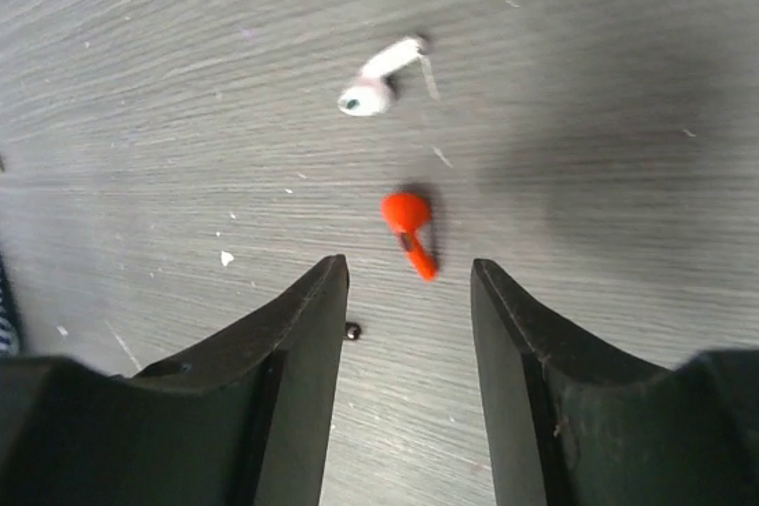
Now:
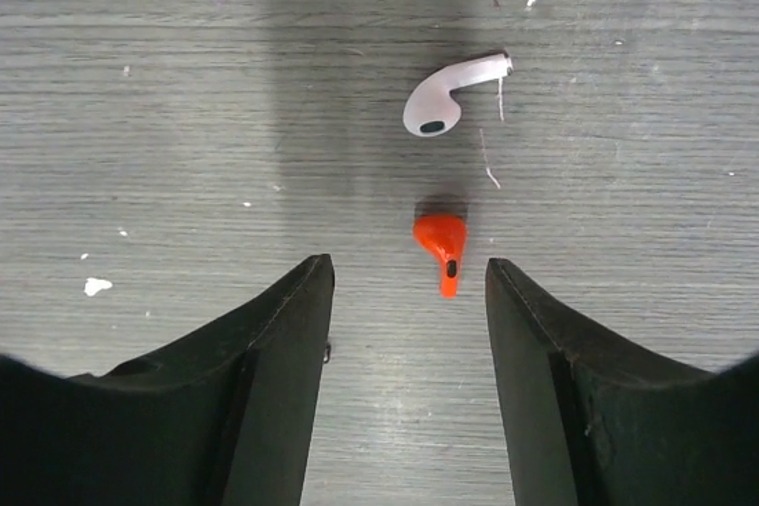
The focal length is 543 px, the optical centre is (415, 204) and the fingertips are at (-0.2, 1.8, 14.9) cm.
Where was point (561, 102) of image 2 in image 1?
[480, 74]
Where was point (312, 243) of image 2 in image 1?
[331, 225]
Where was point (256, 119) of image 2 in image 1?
[283, 121]
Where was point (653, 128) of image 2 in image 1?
[573, 88]
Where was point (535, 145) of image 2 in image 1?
[470, 121]
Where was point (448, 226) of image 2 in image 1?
[411, 205]
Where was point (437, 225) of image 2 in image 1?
[402, 205]
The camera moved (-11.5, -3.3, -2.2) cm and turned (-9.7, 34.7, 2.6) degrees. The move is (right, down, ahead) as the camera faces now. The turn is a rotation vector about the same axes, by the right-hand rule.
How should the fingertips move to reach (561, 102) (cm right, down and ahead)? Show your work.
Match in image 1: (480, 74)
Lens distortion: small
Corrected for the turn = (480, 74) rotated by (9.7, -34.7, -2.6) degrees = (109, -51)
Shift in x = 109 - 561 = -452 px
Pixels from centre = 109 - 415 = -306 px
Depth = (focal length * move right - pixels from centre * move ahead) / shift = (543 * (-11.5) - (-306) * (-2.2)) / (-452) = (-6244.5 - 673.2) / (-452) = -6917.7 / (-452) = 15.3 cm
Right of the camera = (x - centre x) * depth / focal length = (561 - 415) * 15.3 / 543 = 4.1 cm
Down from the camera = (y - centre y) * depth / focal length = (102 - 204) * 15.3 / 543 = -2.9 cm
Offset = (right, down, depth) - fingertips = (4.1, -2.9, 15.3) - (-0.2, 1.8, 14.9) = (4.3, -4.7, 0.4) cm
Between the fingers? no
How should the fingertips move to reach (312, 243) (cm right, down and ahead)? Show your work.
Match in image 1: (331, 225)
Lens distortion: small
Corrected for the turn = (331, 225) rotated by (9.7, -34.7, -2.6) degrees = (-105, 135)
Shift in x = -105 - 312 = -417 px
Pixels from centre = -105 - 415 = -520 px
Depth = (focal length * move right - pixels from centre * move ahead) / shift = (543 * (-11.5) - (-520) * (-2.2)) / (-417) = (-6244.5 - 1144) / (-417) = -7388.5 / (-417) = 17.7 cm
Right of the camera = (x - centre x) * depth / focal length = (312 - 415) * 17.7 / 543 = -3.4 cm
Down from the camera = (y - centre y) * depth / focal length = (243 - 204) * 17.7 / 543 = 1.3 cm
Offset = (right, down, depth) - fingertips = (-3.4, 1.3, 17.7) - (-0.2, 1.8, 14.9) = (-3.2, -0.5, 2.8) cm
Between the fingers? no
